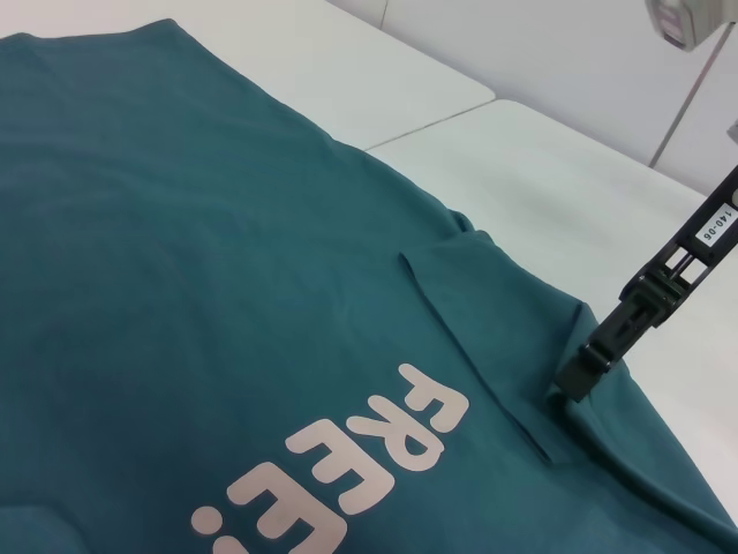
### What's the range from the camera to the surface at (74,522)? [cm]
The camera is 29.2 cm from the surface at (74,522).

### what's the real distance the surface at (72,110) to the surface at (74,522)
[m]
Approximately 0.359 m.

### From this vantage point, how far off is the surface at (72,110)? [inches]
Close to 21.5 in.

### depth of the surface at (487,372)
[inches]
I'd estimate 16.8 in.

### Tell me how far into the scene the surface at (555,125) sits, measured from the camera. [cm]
Maybe 80.8 cm.

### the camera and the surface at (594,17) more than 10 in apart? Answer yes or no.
yes

